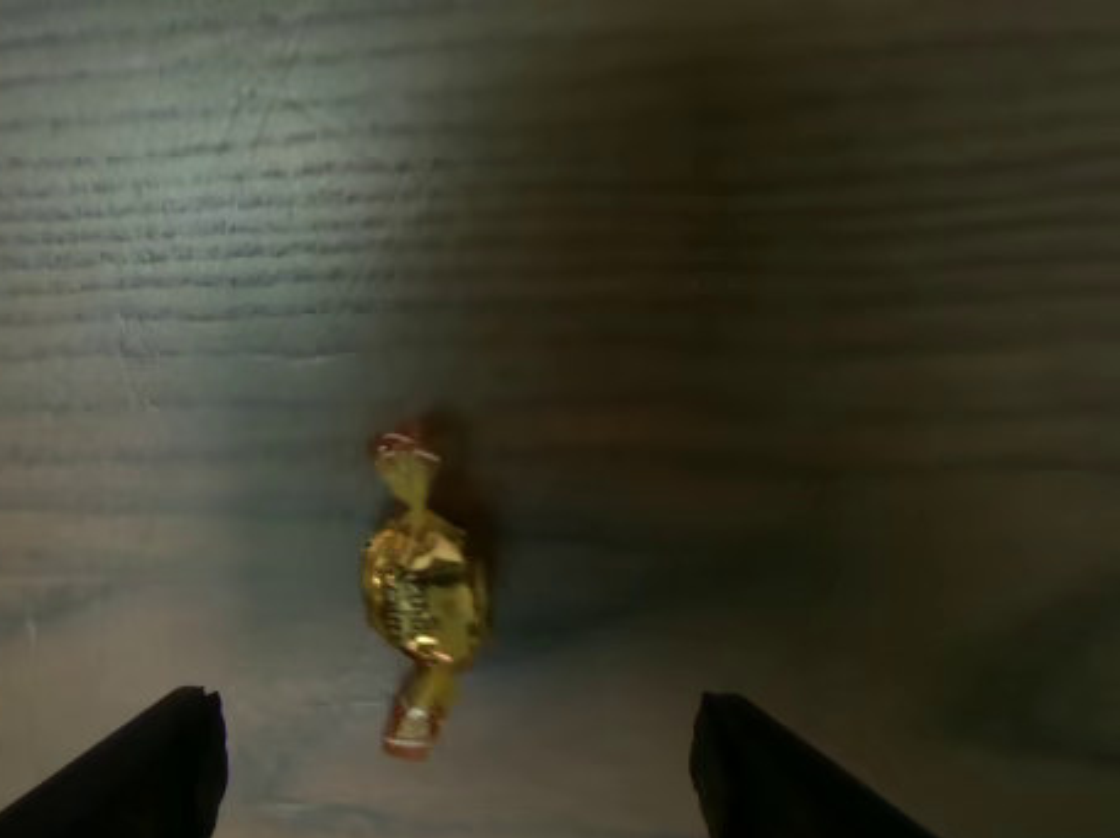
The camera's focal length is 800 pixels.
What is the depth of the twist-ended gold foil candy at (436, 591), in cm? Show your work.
True size ~ 2.0 cm
Endpoints: (367, 600), (483, 585)
Size in the image = sqrt((483 - 367)**2 + (600 - 585)**2) = 117 px
Depth = focal length * true size / size in the image = 800 * 2.0 / 117 = 13.7 cm
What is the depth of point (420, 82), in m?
0.12
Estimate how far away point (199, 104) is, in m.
0.13
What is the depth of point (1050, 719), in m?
0.15
